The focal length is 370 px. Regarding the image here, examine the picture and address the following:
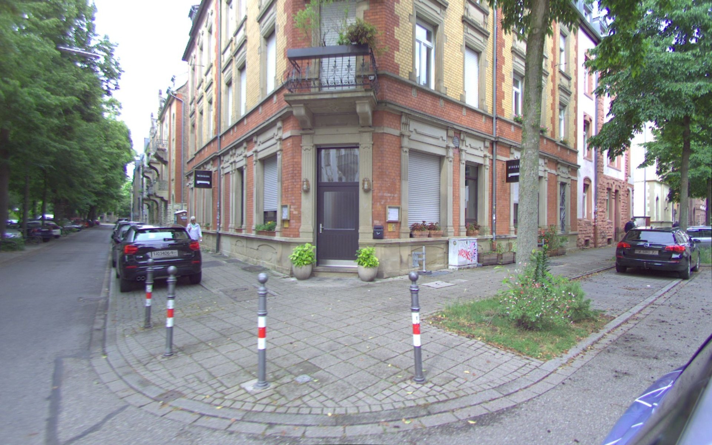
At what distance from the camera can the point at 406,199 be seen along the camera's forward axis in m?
9.87

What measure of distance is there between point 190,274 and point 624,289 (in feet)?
34.4

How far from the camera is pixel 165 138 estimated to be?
34248mm

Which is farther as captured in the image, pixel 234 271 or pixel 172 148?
pixel 172 148

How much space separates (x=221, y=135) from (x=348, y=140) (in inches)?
351

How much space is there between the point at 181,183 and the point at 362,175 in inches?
962

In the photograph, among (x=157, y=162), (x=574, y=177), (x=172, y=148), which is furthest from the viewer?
(x=157, y=162)

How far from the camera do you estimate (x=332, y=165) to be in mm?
11670

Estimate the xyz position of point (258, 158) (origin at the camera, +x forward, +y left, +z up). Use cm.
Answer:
(1217, 307, 189)

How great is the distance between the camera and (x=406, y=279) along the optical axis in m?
9.00

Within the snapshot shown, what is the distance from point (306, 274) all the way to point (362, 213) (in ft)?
6.70

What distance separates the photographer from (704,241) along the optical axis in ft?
47.1

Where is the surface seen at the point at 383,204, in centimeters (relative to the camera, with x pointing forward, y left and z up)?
(938, -84, 34)

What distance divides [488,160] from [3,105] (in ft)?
60.8

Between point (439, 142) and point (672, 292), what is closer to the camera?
point (672, 292)

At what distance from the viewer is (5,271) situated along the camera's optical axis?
1145cm

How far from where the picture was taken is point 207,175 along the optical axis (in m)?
16.7

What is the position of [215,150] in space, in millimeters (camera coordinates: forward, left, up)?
(16691, 6151, 2939)

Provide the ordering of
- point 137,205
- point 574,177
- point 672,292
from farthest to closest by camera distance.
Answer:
1. point 137,205
2. point 574,177
3. point 672,292

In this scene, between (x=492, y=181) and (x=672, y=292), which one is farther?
(x=492, y=181)

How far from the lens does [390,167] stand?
9496mm

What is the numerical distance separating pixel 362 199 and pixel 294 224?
1.93 m

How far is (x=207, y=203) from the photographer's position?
1845 centimetres
